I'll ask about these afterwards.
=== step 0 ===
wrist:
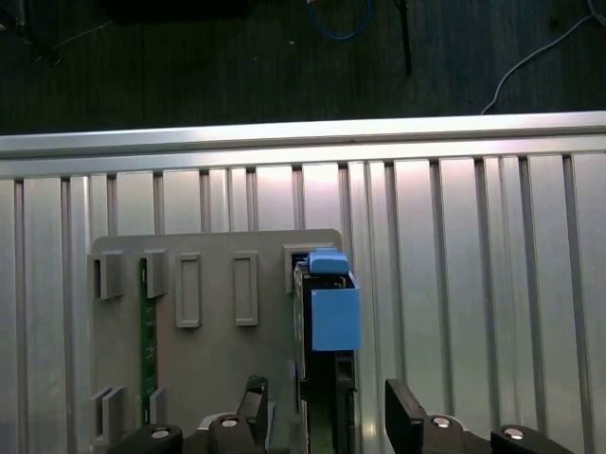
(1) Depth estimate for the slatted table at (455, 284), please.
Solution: Approximately 12.6 inches.
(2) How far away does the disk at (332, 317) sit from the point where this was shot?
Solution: 6.3 inches or so.
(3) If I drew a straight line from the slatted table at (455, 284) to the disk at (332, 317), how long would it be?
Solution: It's about 7.9 inches.
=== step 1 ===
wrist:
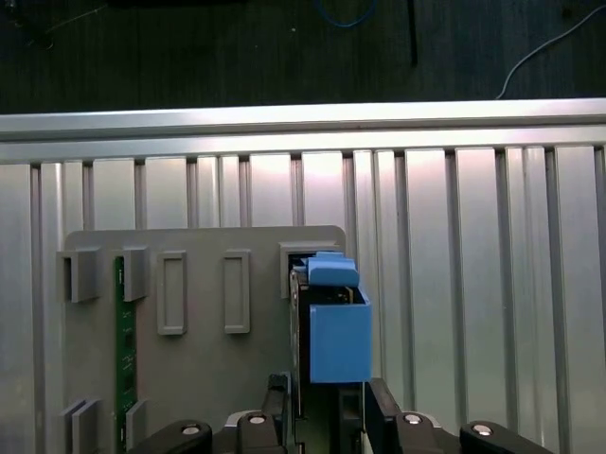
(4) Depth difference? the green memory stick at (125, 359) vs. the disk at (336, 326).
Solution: The green memory stick at (125, 359) is 5.1 inches farther back.
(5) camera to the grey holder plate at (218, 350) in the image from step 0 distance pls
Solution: 12.0 inches from the camera.
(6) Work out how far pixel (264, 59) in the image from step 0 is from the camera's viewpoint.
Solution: The depth is 45.0 inches.
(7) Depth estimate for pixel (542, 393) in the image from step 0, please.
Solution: I'd estimate 12.6 inches.
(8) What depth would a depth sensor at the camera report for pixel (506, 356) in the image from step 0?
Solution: Around 12.6 inches.
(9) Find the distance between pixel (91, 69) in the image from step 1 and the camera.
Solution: Roughly 43.7 inches.
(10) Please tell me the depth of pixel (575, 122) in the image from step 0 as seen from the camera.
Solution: The depth is 12.9 inches.
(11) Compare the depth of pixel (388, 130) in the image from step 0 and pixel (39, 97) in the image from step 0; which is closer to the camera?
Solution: Looks like pixel (388, 130) in the image from step 0.
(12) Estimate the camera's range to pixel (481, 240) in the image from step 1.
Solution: About 11.4 inches from the camera.
